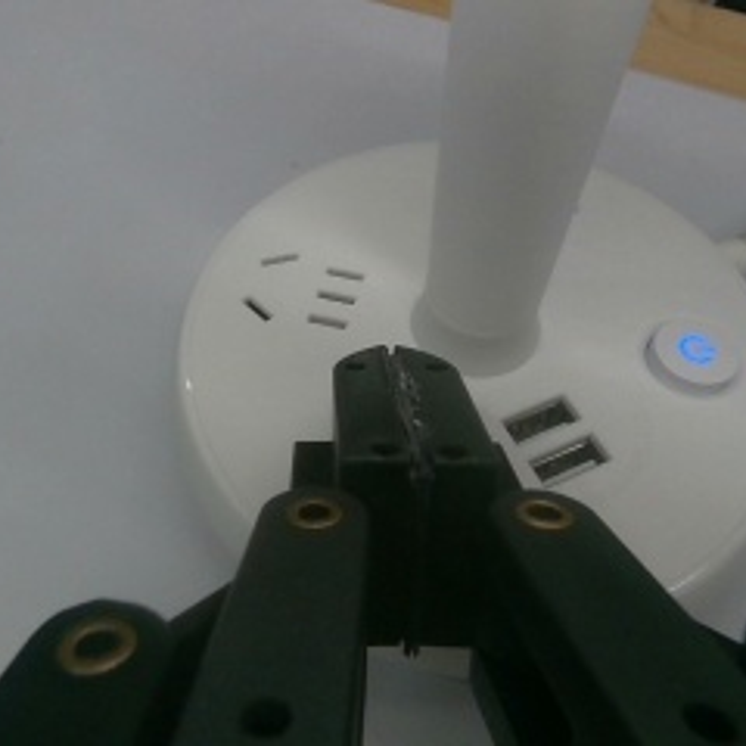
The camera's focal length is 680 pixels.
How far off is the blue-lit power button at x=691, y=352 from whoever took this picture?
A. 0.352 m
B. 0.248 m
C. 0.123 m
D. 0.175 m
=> C
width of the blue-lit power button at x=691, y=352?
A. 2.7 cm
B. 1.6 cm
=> B
